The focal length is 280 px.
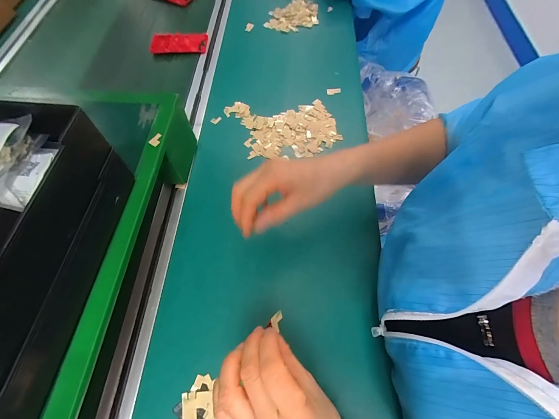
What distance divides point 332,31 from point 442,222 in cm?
60.6

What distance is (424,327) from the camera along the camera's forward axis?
23.3 centimetres

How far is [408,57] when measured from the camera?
91.6cm

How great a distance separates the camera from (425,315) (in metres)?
0.228

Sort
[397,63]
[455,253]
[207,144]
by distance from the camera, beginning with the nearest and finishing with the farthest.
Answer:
[455,253] → [207,144] → [397,63]

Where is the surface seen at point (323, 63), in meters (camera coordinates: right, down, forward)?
(0.111, -0.375, 0.717)

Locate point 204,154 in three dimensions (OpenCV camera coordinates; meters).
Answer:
(-0.131, -0.097, 0.495)

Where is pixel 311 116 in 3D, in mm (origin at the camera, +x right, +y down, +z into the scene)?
(59, -172, 520)

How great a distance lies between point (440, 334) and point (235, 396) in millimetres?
160

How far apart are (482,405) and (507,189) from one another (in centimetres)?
15.5

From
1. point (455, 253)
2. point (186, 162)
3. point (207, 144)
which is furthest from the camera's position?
point (207, 144)

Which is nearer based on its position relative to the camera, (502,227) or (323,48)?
(502,227)

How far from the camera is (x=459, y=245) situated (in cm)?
23.8

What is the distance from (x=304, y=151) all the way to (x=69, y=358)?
1.316 ft

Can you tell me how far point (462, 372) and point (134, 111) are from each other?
46.0cm

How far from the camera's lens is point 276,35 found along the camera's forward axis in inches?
25.89

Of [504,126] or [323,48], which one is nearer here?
[504,126]

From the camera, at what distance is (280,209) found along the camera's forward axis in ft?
0.964

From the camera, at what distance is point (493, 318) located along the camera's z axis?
199mm

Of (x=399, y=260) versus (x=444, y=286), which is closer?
(x=444, y=286)

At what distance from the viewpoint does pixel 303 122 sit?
0.513 meters

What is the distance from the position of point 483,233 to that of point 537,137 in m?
0.078

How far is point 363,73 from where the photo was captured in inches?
30.71
